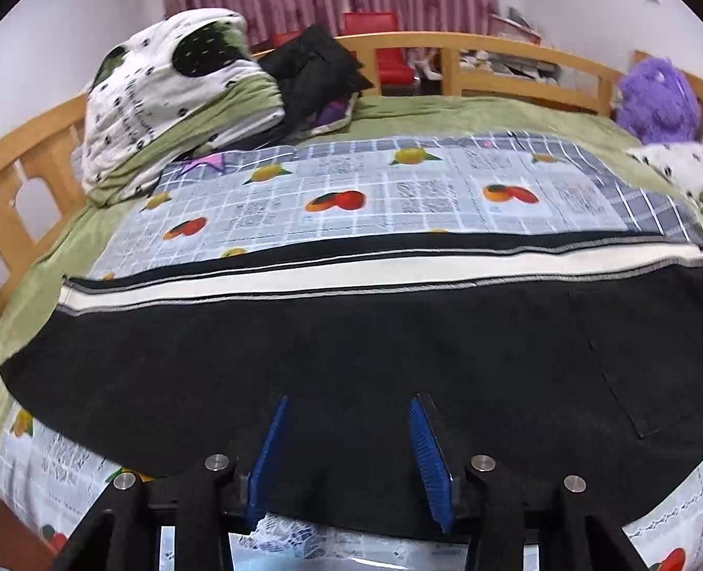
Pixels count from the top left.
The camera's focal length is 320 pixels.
Guess how far the black pants at pixel (370, 351) is from the lens. A rough figure will do. Write numbers in words.
Answer:
twenty-four centimetres
From the fruit-print cloth at pixel (395, 195), how far is the surface at (411, 252)? A rough figure will do. Write numbers in words.
Answer:
fifteen centimetres
Of the bed at pixel (447, 109) and the surface at (519, 431), which one is farther from the camera?
Answer:
the bed at pixel (447, 109)
Distance of the white spotted quilt from the lens? A rough figure will do. Write numbers in words.
Answer:
fifty-six centimetres
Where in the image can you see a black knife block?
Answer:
not in frame
